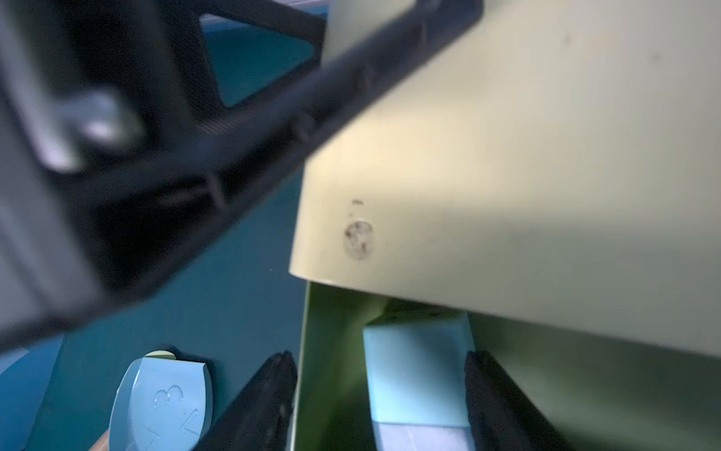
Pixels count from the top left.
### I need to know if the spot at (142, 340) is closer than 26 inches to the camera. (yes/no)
yes

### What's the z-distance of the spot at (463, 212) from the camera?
approx. 3 inches

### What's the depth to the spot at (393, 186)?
approx. 3 inches

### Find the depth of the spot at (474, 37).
approx. 3 inches

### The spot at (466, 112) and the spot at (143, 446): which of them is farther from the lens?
the spot at (143, 446)

